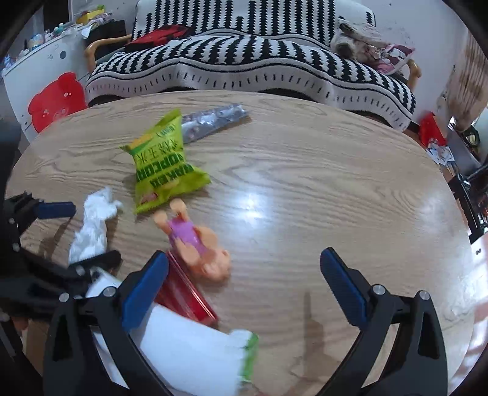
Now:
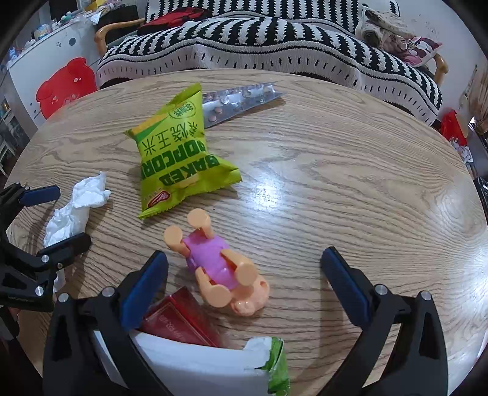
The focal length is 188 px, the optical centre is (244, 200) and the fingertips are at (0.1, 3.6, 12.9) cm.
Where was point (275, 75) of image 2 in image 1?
[245, 95]
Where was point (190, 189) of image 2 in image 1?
[173, 190]
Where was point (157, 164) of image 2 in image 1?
[148, 171]
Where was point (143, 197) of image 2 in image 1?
[137, 197]
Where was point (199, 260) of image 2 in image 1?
[178, 233]
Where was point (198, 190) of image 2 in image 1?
[178, 191]
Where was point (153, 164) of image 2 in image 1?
[146, 171]
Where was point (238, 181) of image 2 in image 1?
[208, 183]
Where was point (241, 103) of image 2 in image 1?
[214, 122]
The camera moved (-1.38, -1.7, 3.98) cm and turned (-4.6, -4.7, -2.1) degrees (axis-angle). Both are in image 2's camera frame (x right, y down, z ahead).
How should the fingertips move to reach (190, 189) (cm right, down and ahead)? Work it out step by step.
Match in image 1: (173, 190)
Lens distortion: small
Corrected for the turn = (173, 190) rotated by (4.6, 4.7, 2.1) degrees = (190, 173)
Disparity in y = 173 - 189 = -16 px
Pixels from centre = 173 - 200 = -27 px
Depth = (focal length * move down - pixels from centre * move ahead) / disparity = (188 * (-1.7) - (-27) * 3.98) / (-16) = (-319.6 - (-107.46)) / (-16) = -212.14 / (-16) = 13.3 cm
Right of the camera ≈ -4.0 cm
Down from the camera ≈ -0.8 cm
Offset = (right, down, depth) - fingertips = (-4.0, -0.8, 13.3) - (0.1, 3.6, 12.9) = (-4.1, -4.4, 0.4) cm
Would closing now pinch that exact spot? no
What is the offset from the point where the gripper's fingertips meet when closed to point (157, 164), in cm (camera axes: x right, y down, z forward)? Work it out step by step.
Match in image 1: (148, 171)
Lens distortion: too large to triangulate
Depth by eye ≈ 11.0 cm
Right of the camera ≈ -5.6 cm
Down from the camera ≈ -2.3 cm
Offset = (right, down, depth) - fingertips = (-5.6, -2.3, 11.0) - (0.1, 3.6, 12.9) = (-5.7, -5.9, -1.9) cm
Would closing now pinch that exact spot? no
